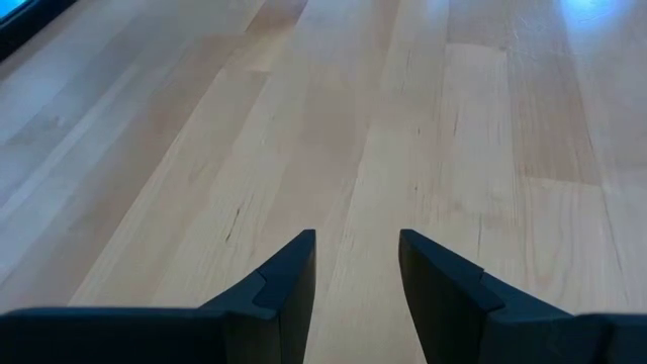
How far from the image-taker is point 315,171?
210 millimetres

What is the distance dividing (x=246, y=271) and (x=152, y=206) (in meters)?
0.08

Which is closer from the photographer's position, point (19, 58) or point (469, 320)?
point (469, 320)

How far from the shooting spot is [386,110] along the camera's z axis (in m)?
0.23

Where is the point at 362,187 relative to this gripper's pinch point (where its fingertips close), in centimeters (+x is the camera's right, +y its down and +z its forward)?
(1.2, -1.8, 9.1)

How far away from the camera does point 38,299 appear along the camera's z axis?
17.9cm

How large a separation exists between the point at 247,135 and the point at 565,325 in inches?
8.57

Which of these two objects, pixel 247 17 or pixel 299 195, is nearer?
pixel 299 195

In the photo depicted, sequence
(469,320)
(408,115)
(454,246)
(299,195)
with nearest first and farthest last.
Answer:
(469,320) → (454,246) → (299,195) → (408,115)

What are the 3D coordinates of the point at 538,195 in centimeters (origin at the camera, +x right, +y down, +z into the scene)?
(12.2, 0.6, 18.6)

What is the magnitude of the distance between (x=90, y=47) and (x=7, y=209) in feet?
0.61

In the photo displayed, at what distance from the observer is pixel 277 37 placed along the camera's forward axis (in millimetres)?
299

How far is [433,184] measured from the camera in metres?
0.20

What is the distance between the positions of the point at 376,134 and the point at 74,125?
0.778 ft

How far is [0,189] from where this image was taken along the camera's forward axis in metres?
0.23

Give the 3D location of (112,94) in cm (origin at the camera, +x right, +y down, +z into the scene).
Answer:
(-18.1, -7.7, 27.5)

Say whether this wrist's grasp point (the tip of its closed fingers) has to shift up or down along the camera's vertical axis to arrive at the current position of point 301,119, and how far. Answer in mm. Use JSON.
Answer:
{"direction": "up", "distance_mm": 66}

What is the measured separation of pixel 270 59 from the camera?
28.1cm

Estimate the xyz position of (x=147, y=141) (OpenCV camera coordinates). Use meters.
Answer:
(-0.132, -0.033, 0.240)

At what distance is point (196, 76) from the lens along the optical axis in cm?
27.8

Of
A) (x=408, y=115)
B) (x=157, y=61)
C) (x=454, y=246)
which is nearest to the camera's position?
(x=454, y=246)

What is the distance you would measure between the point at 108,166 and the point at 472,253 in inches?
9.56

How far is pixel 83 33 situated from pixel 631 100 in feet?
1.58

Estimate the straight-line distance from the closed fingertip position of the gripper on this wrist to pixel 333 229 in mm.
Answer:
77

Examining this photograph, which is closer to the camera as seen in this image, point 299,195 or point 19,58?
point 299,195

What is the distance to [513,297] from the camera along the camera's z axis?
63mm

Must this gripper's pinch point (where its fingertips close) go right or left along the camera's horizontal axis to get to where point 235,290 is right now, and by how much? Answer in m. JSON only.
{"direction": "left", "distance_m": 0.028}
